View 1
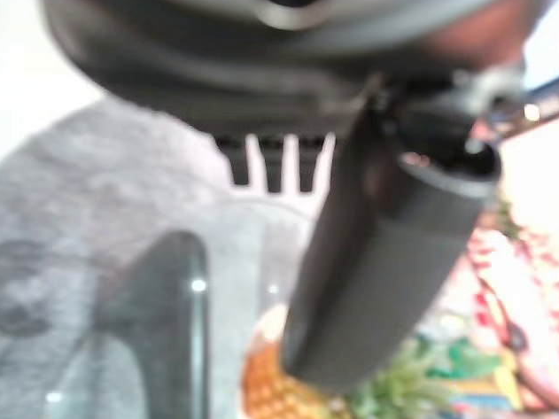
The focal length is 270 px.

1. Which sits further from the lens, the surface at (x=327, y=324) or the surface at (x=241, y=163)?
the surface at (x=241, y=163)
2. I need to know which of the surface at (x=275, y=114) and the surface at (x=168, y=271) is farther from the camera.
the surface at (x=168, y=271)
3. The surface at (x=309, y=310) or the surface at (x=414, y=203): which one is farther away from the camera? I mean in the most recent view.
the surface at (x=309, y=310)
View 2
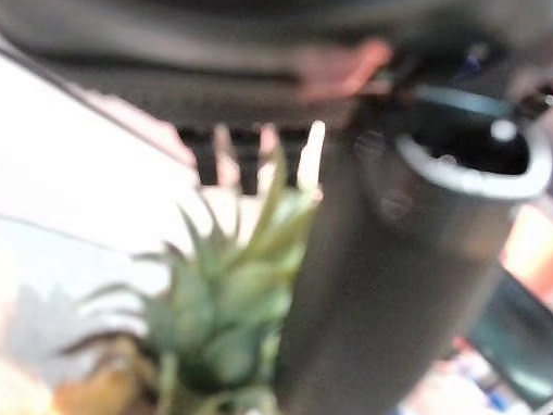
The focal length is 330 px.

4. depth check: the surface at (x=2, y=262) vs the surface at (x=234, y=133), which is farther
the surface at (x=2, y=262)
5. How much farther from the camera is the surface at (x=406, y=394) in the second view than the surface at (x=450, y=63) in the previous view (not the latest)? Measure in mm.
31 mm
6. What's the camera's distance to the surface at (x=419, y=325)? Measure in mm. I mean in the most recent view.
64 mm
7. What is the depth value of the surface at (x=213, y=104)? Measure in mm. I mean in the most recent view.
63 mm
